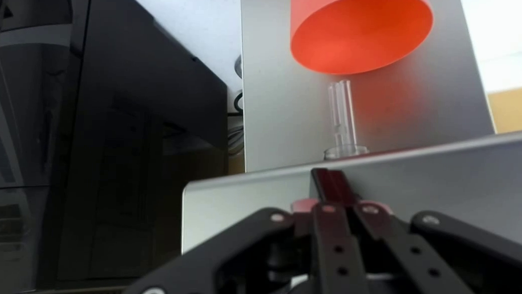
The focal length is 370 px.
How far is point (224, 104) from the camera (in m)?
0.602
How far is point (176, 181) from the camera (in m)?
0.457
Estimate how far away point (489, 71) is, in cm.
58.8
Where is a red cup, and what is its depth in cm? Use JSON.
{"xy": [360, 9], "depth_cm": 22.2}
